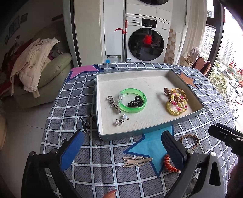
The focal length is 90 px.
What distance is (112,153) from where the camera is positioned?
0.535 feet

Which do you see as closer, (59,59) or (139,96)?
(139,96)

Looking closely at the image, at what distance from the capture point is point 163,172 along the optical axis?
0.134 meters

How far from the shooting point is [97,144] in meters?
0.174

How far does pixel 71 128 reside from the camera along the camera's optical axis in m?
0.198

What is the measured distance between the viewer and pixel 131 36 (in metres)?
0.949

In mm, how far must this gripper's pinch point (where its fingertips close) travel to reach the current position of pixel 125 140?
66

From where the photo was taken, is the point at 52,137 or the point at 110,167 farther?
the point at 52,137

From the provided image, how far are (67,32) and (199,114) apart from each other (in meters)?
1.206

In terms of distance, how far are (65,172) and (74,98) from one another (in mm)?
213

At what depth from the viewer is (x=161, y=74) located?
0.338m

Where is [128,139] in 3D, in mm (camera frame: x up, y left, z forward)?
(-72, -13, 185)

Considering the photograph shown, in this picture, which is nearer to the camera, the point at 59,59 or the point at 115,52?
the point at 59,59

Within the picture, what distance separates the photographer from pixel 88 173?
133mm

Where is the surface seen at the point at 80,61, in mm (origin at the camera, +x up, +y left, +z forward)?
(489, 473, 913)

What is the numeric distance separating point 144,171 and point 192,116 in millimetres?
189

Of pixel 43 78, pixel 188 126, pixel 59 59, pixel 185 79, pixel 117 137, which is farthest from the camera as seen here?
pixel 59 59

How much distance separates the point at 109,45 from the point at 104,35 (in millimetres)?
162

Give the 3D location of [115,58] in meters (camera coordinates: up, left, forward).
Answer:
(0.647, 0.105, 1.220)

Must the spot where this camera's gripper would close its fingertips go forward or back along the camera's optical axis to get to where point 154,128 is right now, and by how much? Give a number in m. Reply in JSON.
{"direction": "forward", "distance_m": 0.049}

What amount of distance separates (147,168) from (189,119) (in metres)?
0.176

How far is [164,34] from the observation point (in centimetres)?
89.5

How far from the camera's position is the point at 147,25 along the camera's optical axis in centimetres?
82.5

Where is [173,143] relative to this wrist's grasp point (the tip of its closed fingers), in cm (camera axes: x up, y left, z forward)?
(-0.4, -5.1, -5.3)

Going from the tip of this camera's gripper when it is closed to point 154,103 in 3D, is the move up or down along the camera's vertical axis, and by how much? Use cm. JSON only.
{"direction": "up", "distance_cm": 3.6}

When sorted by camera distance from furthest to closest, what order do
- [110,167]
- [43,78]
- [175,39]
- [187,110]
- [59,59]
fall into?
[175,39]
[59,59]
[43,78]
[187,110]
[110,167]

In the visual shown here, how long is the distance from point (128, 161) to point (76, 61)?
1111 millimetres
